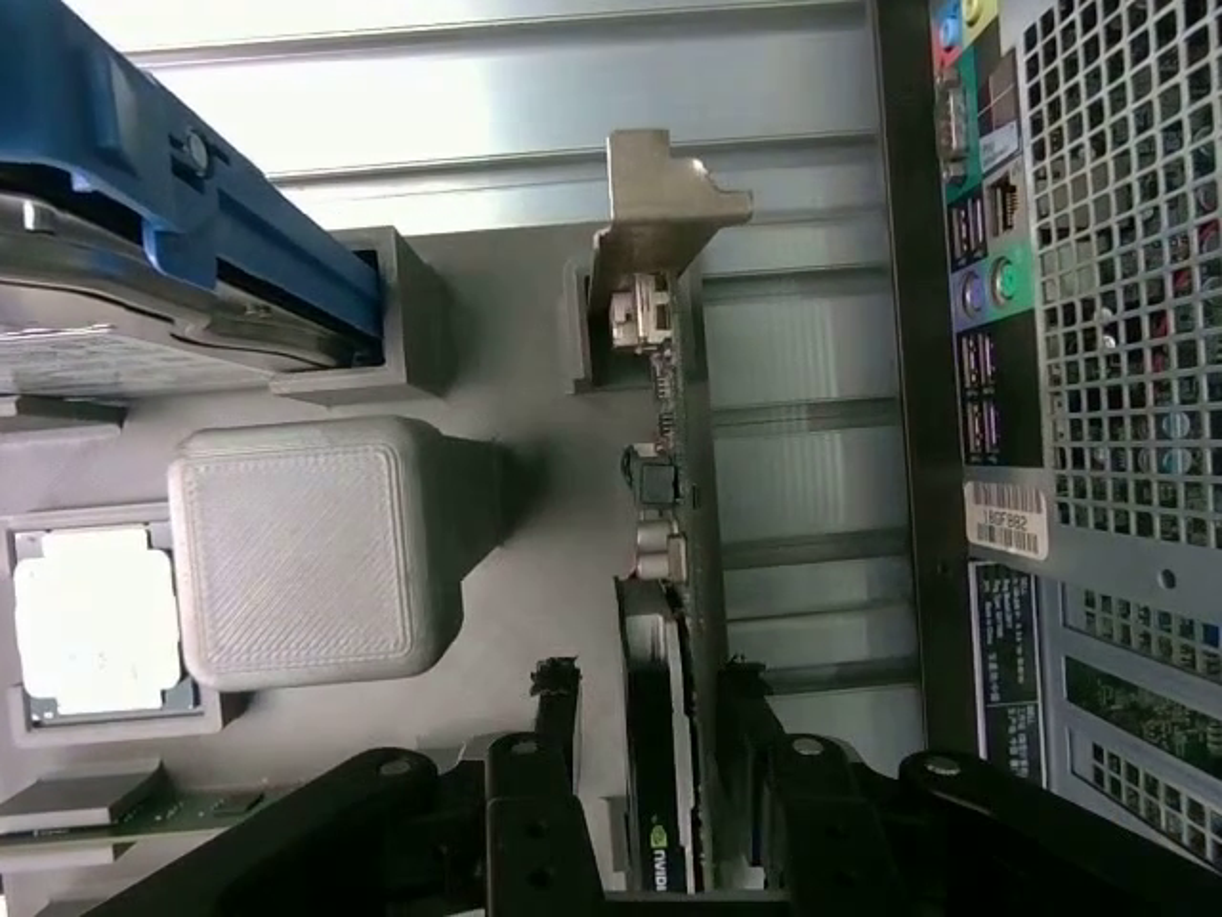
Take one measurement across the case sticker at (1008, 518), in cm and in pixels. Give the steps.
Real size ≈ 1.9 cm
Edges: (1008, 480), (1008, 553)
Apparent size = 553 − 480 = 73 px
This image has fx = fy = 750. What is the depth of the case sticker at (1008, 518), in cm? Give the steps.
Depth = focal length × real size ÷ apparent size = 750 × 1.9 ÷ 73 = 19.5 cm
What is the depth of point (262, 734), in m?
0.218
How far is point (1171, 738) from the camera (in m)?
0.164
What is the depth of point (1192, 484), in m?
0.131
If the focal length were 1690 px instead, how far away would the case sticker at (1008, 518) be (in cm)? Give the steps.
Depth = focal length × real size ÷ apparent size = 1690 × 1.9 ÷ 73 = 44.0 cm
